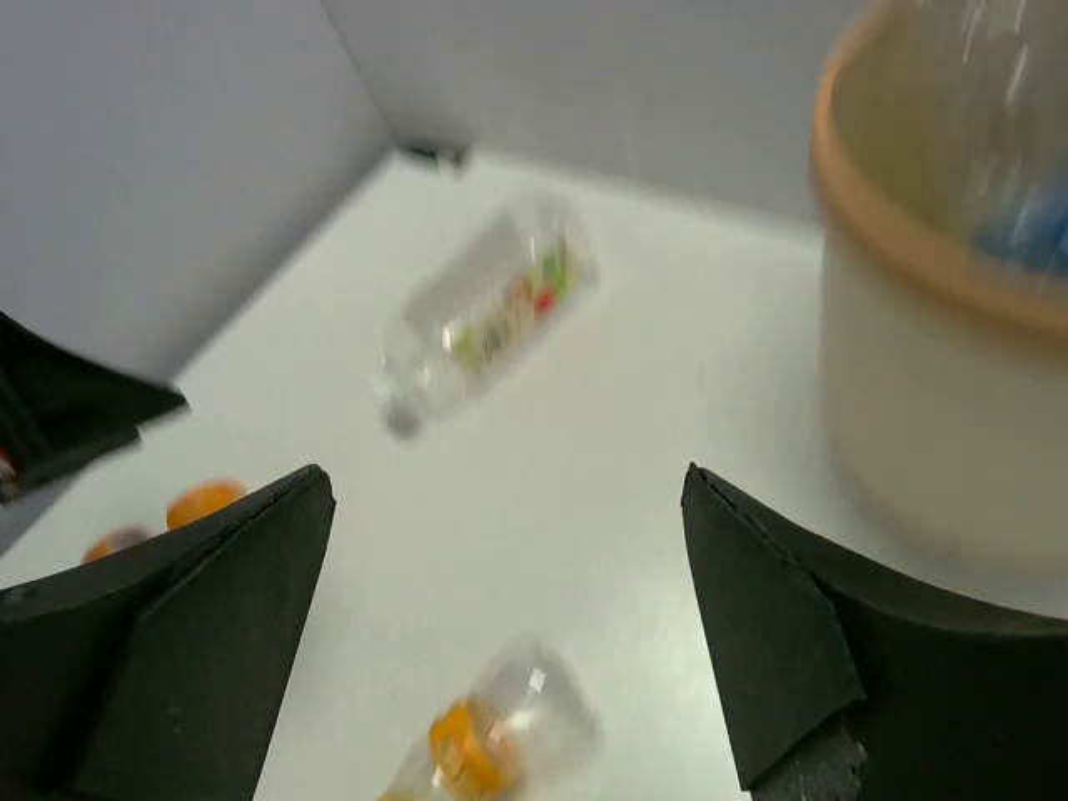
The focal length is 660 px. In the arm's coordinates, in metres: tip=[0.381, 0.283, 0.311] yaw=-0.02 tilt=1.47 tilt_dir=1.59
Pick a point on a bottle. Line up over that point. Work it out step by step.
Bottle: pixel (488, 307)
Spot straight below the gripper: (682, 703)
Gap right in the picture ≈ -0.115 m
Gap up in the picture ≈ 0.290 m
Picture right, in the arm's axes = (cos(yaw), sin(yaw)) = (cos(-0.02), sin(-0.02)) = (1.000, -0.020)
Picture up, in the arm's axes = (-sin(yaw), cos(yaw)) = (0.020, 1.000)
Move = gap right × picture right + gap up × picture up = -0.115 × (1.000, -0.020) + 0.290 × (0.020, 1.000) = (-0.109, 0.292) m
Target = tip + move = (0.381, 0.283) + (-0.109, 0.292) = (0.272, 0.575) m
Distance to move = √((-0.109)² + 0.292²) = 0.312 m
Lined up to begin with (within 0.02 m)? 0.312 ≥ 0.02, so no
